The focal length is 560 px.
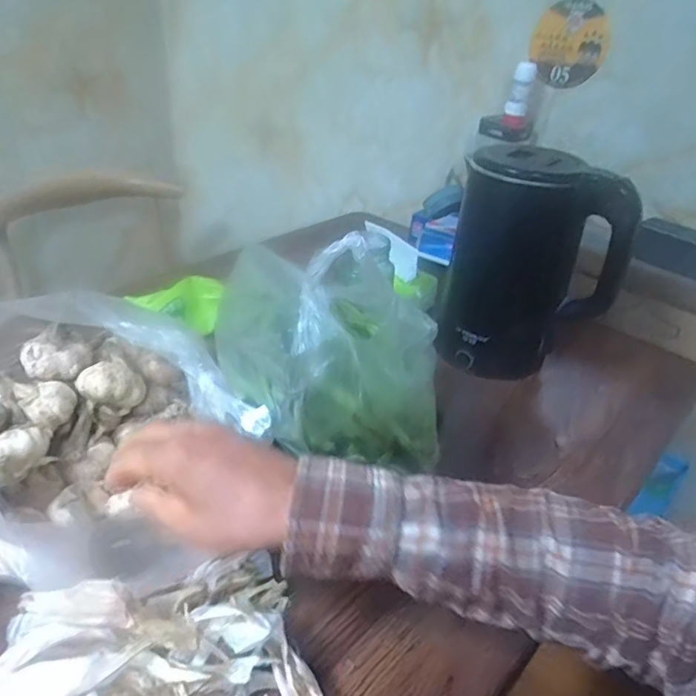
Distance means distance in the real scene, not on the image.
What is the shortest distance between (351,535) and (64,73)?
133.3 centimetres

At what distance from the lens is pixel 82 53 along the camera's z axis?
1.246 m

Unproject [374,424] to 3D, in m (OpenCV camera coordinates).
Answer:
(0.018, 0.053, 0.390)

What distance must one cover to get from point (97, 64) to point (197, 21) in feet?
0.847

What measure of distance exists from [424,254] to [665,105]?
1.268 ft

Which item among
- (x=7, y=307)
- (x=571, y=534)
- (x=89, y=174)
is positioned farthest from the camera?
(x=89, y=174)

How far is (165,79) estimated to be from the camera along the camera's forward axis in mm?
1374

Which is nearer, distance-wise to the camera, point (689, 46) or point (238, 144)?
point (689, 46)

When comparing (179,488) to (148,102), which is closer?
(179,488)

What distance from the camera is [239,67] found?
1214 millimetres

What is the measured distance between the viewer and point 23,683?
0.976ft

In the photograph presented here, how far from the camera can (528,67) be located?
2.757ft

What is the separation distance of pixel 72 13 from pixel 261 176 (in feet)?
1.674

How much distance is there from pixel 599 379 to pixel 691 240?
253mm

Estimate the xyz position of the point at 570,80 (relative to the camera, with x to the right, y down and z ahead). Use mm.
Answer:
(332, -399, 832)

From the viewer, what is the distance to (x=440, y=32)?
920mm

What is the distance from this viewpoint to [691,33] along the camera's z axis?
694mm

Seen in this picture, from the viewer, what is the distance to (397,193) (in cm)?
112.8

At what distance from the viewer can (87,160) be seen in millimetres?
1342

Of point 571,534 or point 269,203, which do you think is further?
point 269,203

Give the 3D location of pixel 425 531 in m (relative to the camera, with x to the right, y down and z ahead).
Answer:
(0.042, 0.100, 0.304)

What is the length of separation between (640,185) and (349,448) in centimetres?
79.9

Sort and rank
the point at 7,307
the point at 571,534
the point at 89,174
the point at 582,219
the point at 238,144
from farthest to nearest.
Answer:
the point at 238,144
the point at 89,174
the point at 582,219
the point at 7,307
the point at 571,534
